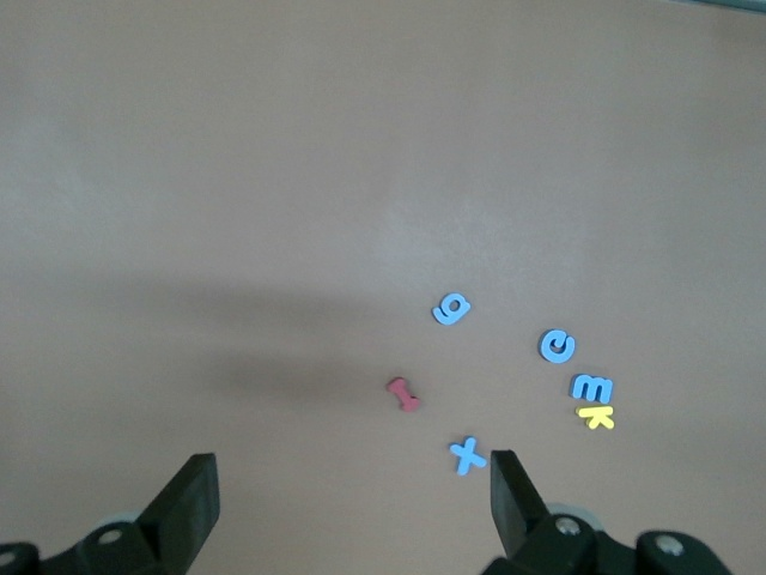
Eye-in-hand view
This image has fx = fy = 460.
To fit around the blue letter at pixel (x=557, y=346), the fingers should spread 3 cm.
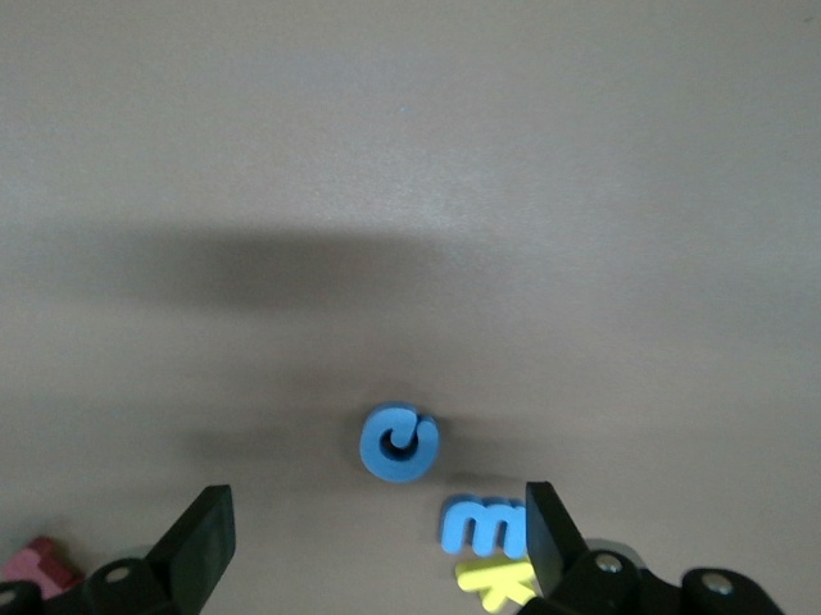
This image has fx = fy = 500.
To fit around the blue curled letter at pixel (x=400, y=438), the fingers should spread 3 cm.
